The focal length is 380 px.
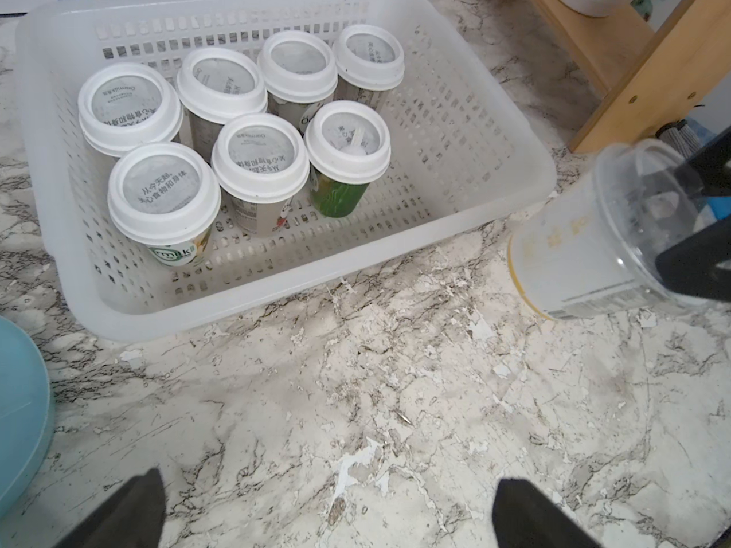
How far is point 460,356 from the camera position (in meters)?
0.346

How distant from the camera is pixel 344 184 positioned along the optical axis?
30.7 cm

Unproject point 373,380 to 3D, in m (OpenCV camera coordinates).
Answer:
(0.005, 0.082, 0.315)

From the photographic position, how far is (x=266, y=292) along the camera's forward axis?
0.209m

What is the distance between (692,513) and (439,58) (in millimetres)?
418

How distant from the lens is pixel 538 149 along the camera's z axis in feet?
1.039

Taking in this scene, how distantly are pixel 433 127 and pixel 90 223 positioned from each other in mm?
296

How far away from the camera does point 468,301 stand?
14.79 inches

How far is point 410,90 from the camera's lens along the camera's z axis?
39.0cm

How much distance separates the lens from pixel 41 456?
220 millimetres

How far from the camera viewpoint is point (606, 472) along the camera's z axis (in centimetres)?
33.6

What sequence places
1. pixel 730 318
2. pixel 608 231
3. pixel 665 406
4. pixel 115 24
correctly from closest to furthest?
1. pixel 608 231
2. pixel 115 24
3. pixel 665 406
4. pixel 730 318

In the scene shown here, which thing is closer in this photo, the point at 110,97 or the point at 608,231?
the point at 608,231

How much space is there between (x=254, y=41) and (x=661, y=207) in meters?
0.339

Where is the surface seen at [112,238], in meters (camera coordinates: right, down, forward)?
(-0.163, -0.021, 0.232)

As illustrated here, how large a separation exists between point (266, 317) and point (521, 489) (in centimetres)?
25.3

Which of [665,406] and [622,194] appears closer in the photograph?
[622,194]

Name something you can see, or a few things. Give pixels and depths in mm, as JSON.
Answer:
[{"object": "table", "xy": [368, 404], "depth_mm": 305}, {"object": "basket", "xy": [487, 128], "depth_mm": 335}]
